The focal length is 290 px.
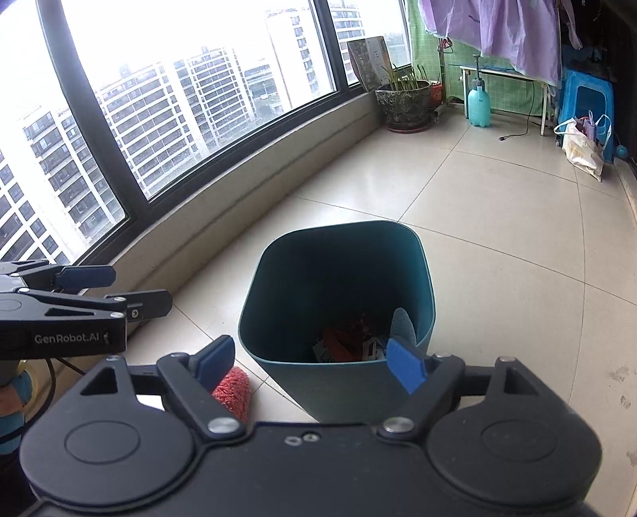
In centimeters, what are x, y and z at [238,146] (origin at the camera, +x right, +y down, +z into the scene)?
(-24.9, -42.8, 93.2)

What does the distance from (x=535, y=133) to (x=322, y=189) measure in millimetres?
1225

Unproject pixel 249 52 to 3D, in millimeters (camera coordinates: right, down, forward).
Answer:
(-228, -806, 855)

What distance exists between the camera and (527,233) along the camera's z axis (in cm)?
69.8

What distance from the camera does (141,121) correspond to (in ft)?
2.283

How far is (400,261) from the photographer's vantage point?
1.350ft

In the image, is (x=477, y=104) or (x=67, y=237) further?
(x=477, y=104)

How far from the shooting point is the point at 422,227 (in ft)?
2.665

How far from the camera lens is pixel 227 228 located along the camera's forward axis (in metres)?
0.919

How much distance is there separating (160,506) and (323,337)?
490 mm

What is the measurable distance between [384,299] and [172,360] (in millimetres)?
425

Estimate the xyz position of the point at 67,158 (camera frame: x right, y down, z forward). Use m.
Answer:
(-0.658, -0.307, 0.557)

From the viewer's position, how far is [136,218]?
0.747m

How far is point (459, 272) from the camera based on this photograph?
67.5cm

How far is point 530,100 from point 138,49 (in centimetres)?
190.1

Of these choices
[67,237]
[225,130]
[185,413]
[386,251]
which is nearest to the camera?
[185,413]

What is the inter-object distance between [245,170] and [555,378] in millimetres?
1024

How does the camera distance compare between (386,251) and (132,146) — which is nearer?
(386,251)

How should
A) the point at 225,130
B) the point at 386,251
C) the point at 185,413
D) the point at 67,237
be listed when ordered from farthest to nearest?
the point at 225,130, the point at 67,237, the point at 386,251, the point at 185,413

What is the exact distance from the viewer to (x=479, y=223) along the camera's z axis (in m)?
0.768

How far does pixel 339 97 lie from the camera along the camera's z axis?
1.229 metres

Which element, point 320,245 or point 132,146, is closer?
point 320,245

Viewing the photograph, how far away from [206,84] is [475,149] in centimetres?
111.2
